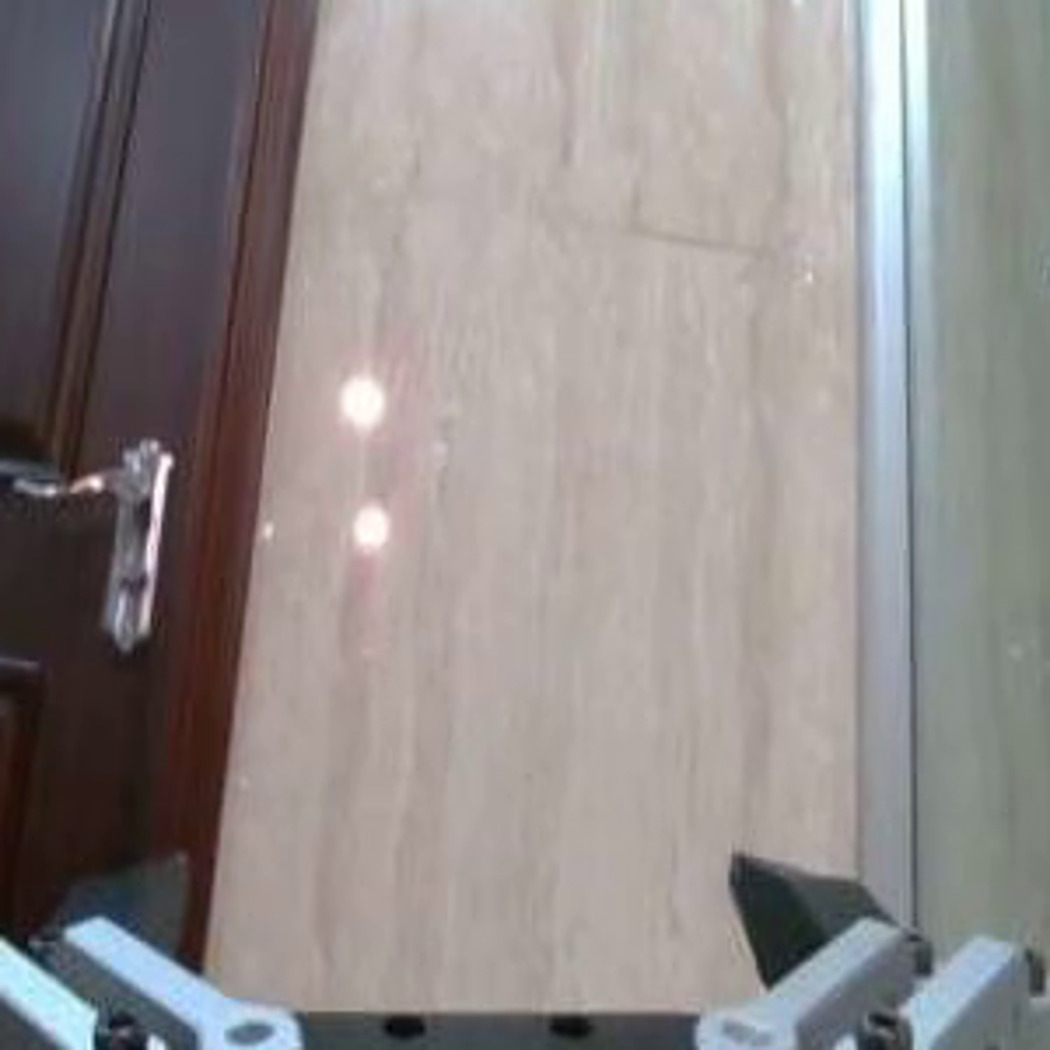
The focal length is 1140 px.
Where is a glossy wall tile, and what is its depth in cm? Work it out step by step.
Location: (551, 635)
Edge pixels: (280, 327), (851, 333)
Size in pixels = sqrt((851 - 280)^2 + (333 - 327)^2) = 571 px
True size ≈ 51.1 cm
Distance = focal length * true size / size in pixels = 1140 * 51.1 / 571 = 102.0 cm
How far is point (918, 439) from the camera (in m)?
0.952
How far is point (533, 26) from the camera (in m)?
1.080
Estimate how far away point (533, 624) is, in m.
0.948
